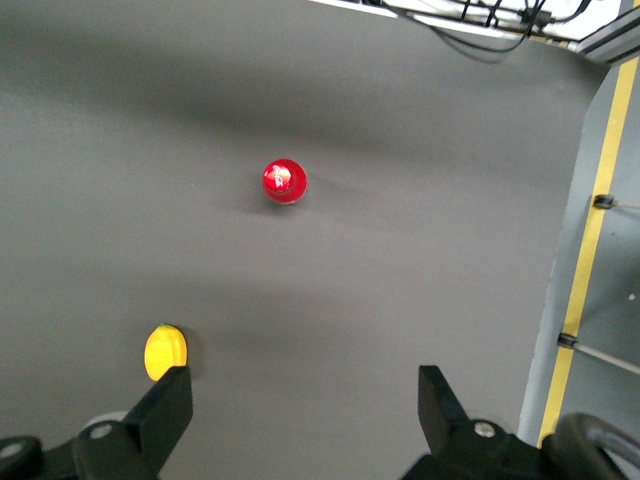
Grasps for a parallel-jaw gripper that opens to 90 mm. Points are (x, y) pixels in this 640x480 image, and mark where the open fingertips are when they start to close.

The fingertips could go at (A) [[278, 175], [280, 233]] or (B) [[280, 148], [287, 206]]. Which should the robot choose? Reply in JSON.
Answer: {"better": "B", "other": "finger_hits_object"}

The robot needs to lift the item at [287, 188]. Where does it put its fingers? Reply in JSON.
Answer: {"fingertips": [[266, 202], [304, 160]]}

